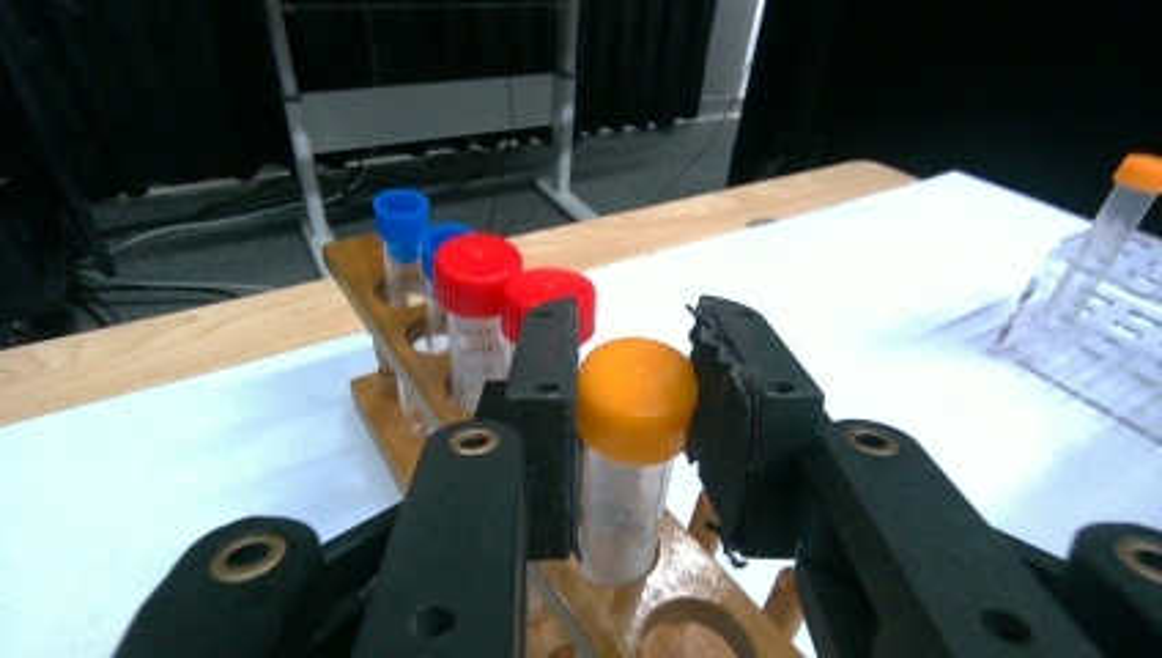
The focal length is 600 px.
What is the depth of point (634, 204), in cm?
198.2
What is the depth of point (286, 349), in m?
0.342
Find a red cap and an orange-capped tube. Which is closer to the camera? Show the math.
Red cap: pixel (478, 256), depth ≈ 14.1 cm
Orange-capped tube: pixel (634, 376), depth ≈ 9.1 cm
Compare the depths: 9.1 < 14.1
Closer: orange-capped tube
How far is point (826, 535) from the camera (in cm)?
7.0
